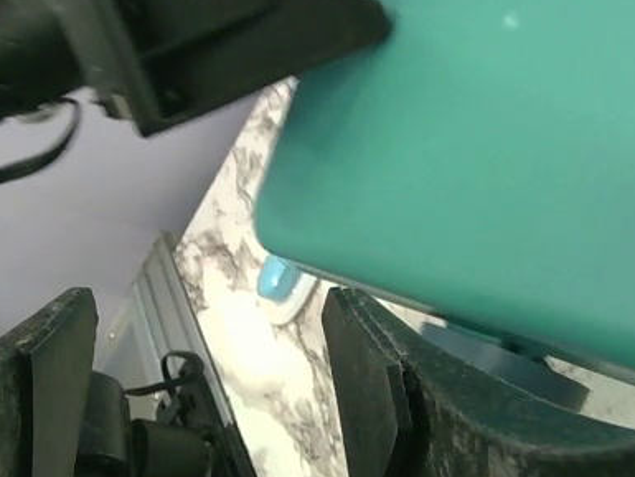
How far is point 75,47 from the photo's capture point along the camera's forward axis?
0.206 meters

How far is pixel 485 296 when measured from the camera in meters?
0.152

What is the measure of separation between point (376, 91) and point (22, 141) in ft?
1.587

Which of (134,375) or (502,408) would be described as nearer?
(502,408)

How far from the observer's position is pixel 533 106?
156mm

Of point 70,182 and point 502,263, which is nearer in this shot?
point 502,263

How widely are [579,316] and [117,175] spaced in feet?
1.892

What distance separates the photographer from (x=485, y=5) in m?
0.178

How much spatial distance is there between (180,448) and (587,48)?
40.4 cm

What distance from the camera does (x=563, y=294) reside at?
13.7 centimetres

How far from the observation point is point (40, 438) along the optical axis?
102mm

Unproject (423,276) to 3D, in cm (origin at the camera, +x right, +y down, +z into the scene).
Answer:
(2.6, 0.9, 16.8)

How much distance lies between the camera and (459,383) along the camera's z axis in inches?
3.62

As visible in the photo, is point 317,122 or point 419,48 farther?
point 317,122

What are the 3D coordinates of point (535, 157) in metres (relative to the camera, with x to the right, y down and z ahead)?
(0.048, -0.018, 0.152)

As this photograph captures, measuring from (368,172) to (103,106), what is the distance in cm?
9.3

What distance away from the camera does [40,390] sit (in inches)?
3.99

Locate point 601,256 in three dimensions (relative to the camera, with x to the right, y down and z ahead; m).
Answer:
(0.055, 0.003, 0.133)

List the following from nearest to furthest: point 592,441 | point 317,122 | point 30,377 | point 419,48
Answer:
1. point 592,441
2. point 30,377
3. point 419,48
4. point 317,122

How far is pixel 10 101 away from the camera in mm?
232

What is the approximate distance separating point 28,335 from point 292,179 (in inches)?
5.25

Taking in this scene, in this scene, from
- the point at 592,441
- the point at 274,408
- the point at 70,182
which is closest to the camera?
the point at 592,441

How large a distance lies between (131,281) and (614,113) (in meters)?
0.646
